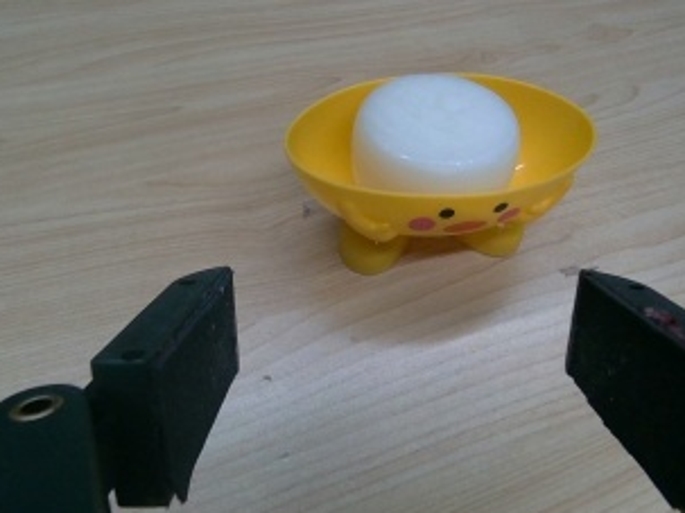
Set the gripper width for the white ball @ (437,138): how wide is it? Answer in a sentence.
That'd be about 6.4 centimeters.

please estimate depth for the small yellow duck-face bowl @ (385,218)
Tell me briefly.
Somewhere near 18.3 centimeters.

What is the distance between the camera and the white ball @ (437,138)? Answer in a sentence.
The depth is 18.1 centimeters.

